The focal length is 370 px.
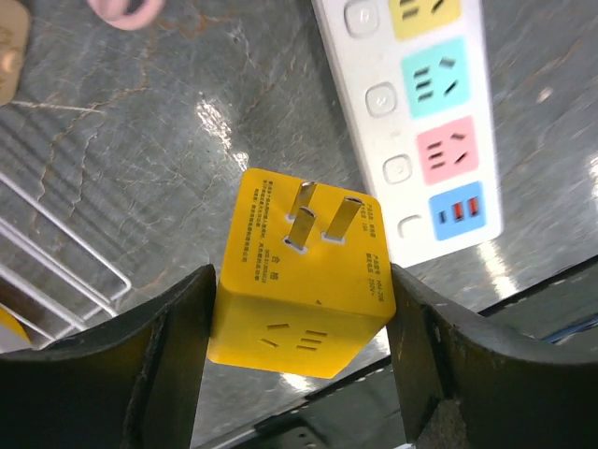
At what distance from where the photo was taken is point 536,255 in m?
0.290

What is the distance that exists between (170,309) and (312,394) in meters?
0.293

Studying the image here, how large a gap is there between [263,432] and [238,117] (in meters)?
0.312

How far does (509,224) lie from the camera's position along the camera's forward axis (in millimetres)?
275

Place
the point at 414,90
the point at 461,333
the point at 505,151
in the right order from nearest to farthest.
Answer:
the point at 461,333 → the point at 414,90 → the point at 505,151

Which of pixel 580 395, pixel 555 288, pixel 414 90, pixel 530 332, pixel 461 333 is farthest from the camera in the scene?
pixel 530 332

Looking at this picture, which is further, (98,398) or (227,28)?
(227,28)

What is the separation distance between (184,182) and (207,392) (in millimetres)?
207

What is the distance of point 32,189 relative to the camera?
0.238m

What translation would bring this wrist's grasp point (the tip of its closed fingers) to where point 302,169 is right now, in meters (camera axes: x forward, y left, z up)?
(0.095, 0.000, 0.056)

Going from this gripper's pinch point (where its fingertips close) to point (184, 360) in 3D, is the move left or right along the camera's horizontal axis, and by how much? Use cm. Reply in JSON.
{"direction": "left", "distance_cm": 3.4}

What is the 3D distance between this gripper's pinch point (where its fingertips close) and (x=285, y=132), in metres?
0.114

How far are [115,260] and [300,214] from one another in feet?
0.664

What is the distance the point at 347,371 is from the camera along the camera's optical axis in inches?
13.36

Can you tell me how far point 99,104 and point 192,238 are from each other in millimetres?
103

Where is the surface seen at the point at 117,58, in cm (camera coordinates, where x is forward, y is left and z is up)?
(20.6, 10.6, 9.5)

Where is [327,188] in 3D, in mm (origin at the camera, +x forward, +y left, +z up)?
(146, -9, 15)

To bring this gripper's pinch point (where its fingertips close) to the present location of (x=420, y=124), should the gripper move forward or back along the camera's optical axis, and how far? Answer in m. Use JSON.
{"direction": "forward", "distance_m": 0.056}

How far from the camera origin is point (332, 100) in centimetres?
22.5

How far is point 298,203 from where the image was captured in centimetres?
13.1

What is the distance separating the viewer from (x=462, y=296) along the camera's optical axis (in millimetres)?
305

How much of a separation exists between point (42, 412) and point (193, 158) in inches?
7.77

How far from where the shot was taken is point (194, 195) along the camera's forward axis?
0.248 m

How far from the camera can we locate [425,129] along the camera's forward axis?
20.6 cm

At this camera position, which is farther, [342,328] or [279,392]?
[279,392]

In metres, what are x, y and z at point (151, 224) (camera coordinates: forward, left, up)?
(0.256, 0.107, 0.001)

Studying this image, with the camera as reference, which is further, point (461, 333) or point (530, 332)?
point (530, 332)
